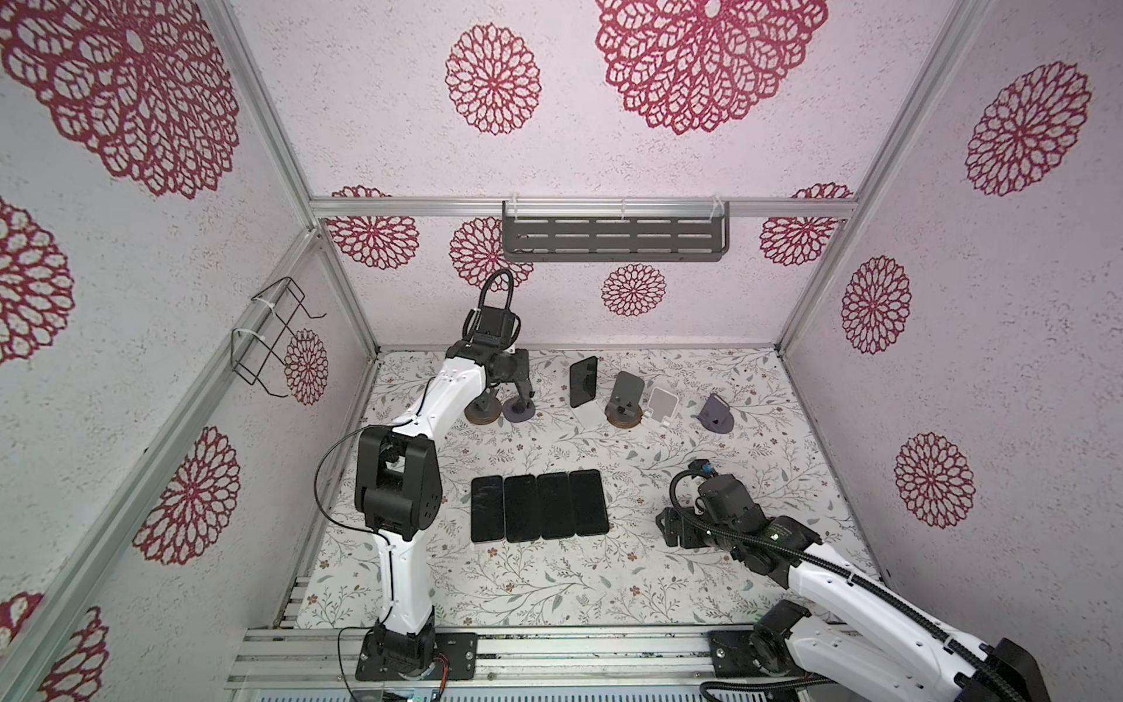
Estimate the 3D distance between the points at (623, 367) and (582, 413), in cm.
20.2
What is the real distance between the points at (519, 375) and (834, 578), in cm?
59.7
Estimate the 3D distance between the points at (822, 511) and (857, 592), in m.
0.485
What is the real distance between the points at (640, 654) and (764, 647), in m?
0.213
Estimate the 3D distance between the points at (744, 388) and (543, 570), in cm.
70.0
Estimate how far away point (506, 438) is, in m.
1.051
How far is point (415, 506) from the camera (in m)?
0.533
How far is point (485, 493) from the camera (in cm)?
93.7
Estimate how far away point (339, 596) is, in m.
0.819
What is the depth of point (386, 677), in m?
0.733
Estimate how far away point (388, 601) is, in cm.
61.8
